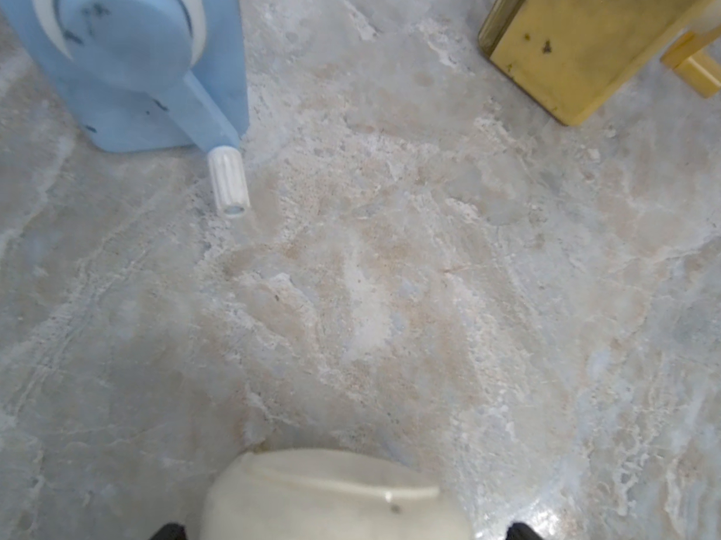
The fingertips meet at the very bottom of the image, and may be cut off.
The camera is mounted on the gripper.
Straight-line range from the fingertips to the yellow pencil sharpener at [583, 18]: 185 mm.
